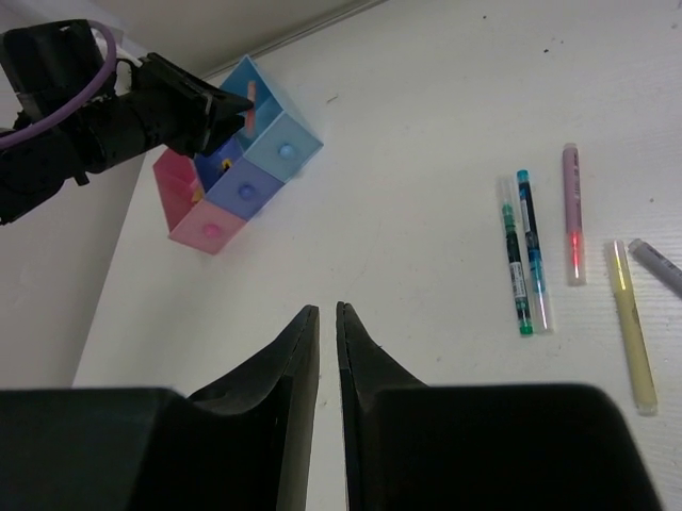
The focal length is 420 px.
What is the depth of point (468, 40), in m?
0.46
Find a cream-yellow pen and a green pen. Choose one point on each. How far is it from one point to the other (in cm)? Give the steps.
Cream-yellow pen: at (619, 270), depth ≈ 29.9 cm
Green pen: at (505, 186), depth ≈ 37.8 cm
Gap in the image plane ≈ 9.0 cm
Depth gap = 37.8 - 29.9 = 7.9 cm
Straight-line distance = √(gap in the image plane² + depth gap²) = √(9.0² + 7.9²) = 12.0 cm
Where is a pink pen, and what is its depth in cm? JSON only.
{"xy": [571, 169], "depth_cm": 34.0}
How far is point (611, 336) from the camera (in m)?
0.30
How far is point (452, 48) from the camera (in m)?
0.47
